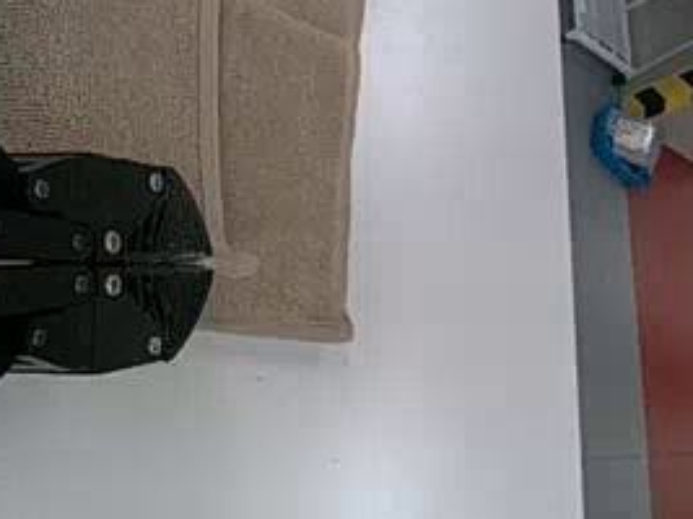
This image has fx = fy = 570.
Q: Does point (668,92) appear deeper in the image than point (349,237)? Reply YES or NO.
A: YES.
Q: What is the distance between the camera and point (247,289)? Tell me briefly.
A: I'd estimate 0.29m.
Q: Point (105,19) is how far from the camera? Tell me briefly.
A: Approximately 0.27m.
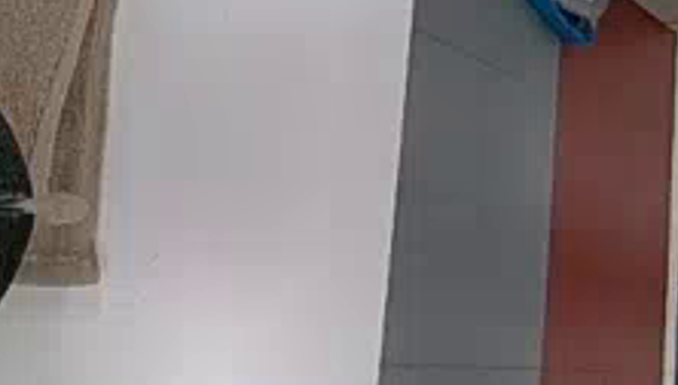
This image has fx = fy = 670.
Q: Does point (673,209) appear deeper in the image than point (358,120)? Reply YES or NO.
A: YES.
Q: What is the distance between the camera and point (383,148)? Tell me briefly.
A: I'd estimate 0.41m.
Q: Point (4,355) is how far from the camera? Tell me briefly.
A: Approximately 0.26m.
